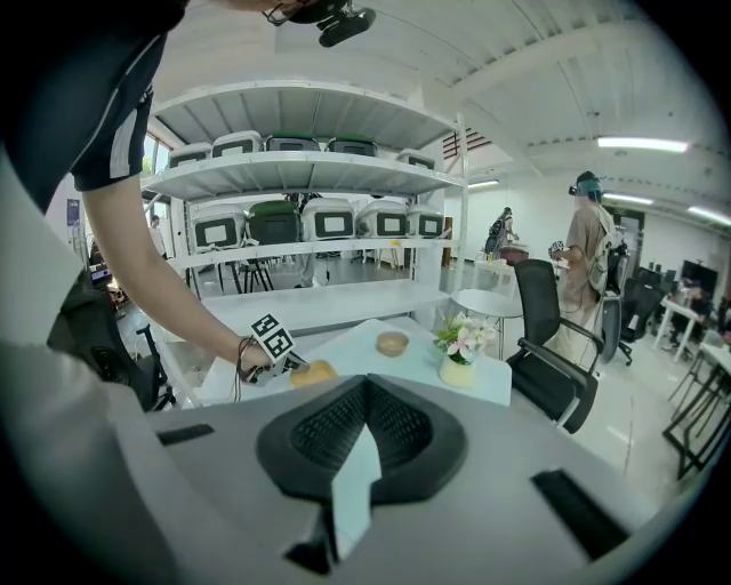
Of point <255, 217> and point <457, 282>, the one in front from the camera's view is point <255, 217>.
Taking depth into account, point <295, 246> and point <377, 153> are 74 centimeters apart.
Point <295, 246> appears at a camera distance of 74 centimeters.
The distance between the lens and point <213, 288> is 264 centimeters.
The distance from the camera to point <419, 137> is 105 centimeters.
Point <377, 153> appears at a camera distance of 87 centimeters.
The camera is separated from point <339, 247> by 81 centimeters.
